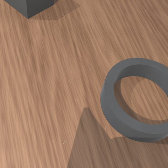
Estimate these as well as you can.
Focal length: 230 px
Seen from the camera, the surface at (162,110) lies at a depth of 26.8 centimeters.
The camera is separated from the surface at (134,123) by 22.7 centimeters.
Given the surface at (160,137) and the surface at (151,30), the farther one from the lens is the surface at (151,30).
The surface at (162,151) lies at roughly 24.0 centimeters from the camera.
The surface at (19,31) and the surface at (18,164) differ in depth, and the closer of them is the surface at (18,164).
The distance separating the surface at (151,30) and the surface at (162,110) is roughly 13.4 centimeters.
